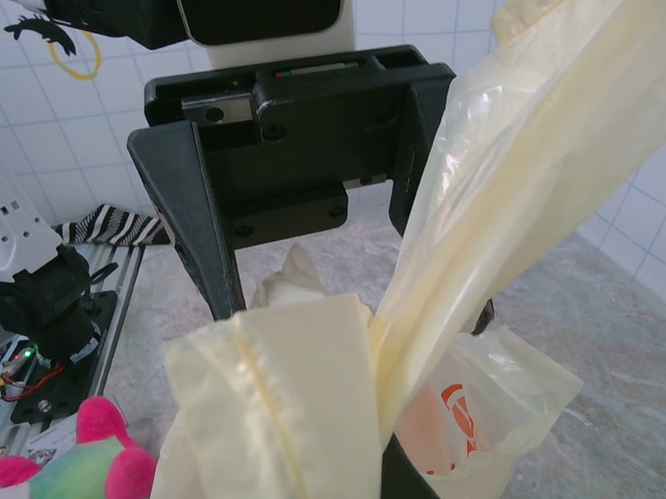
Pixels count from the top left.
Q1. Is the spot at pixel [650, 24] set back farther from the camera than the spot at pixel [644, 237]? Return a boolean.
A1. false

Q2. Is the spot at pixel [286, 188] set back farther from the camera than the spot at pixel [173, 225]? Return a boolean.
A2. true

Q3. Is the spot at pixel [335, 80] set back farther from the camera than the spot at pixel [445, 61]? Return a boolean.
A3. false

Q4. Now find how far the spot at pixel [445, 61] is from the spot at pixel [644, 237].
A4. 42.8cm

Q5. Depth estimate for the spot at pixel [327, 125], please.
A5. 14.1cm

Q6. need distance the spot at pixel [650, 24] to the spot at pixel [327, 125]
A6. 9.1cm

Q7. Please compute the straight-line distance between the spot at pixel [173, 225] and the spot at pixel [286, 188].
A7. 5.7cm

